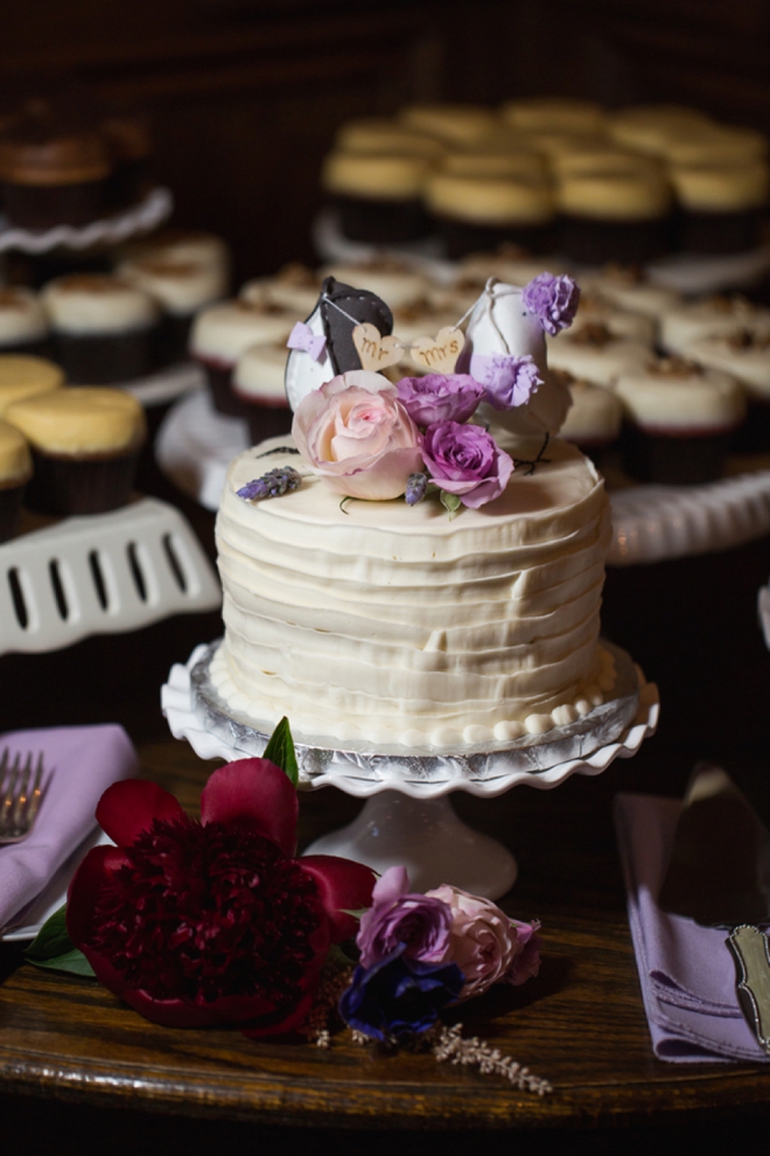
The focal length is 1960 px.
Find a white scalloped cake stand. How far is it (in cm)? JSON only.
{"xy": [403, 793], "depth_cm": 88.1}
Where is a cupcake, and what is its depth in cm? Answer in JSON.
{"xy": [678, 420], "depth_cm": 114.4}
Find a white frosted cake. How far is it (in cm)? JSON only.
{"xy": [413, 610], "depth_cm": 80.8}
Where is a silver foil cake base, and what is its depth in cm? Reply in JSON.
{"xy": [427, 759], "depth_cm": 81.2}
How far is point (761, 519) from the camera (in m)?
1.134
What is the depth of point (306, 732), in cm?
83.5
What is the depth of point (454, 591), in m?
0.808
